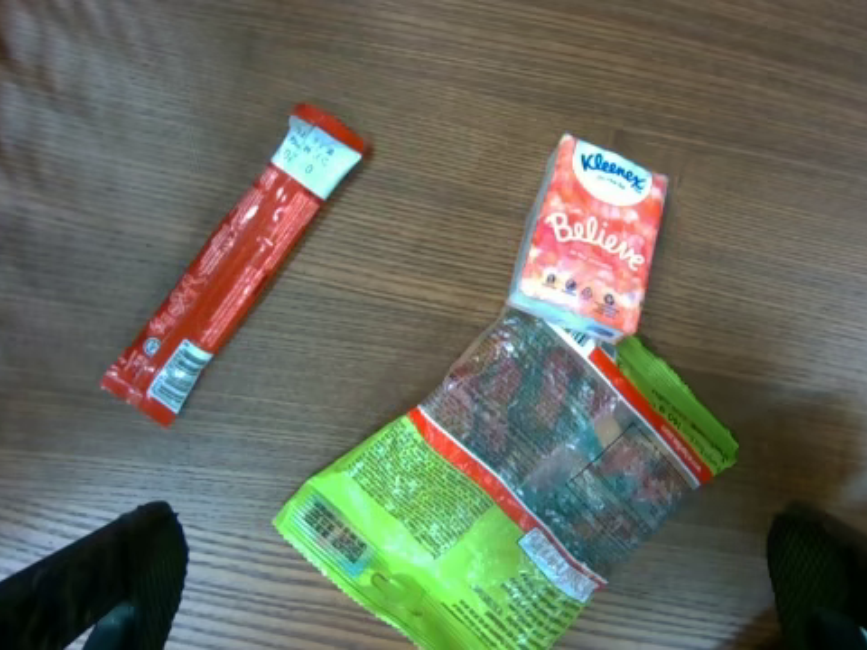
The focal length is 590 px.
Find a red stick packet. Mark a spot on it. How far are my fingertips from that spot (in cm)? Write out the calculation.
Where the fingertips would meet: pixel (475, 534), depth ≈ 9.5 cm
Red stick packet: pixel (156, 371), depth ≈ 25.0 cm
Forward = object depth − fingertip depth = 25.0 − 9.5 = 15.5 cm
Right of the fingertips ≈ -13.9 cm
Down from the fingertips ≈ -1.5 cm
Straight-line distance = √(forward² + right² + down²) = √(15.5² + (-13.9)² + (-1.5)²) = 20.9 cm
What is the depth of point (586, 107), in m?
0.268
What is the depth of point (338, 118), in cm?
25.6
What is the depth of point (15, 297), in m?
0.248
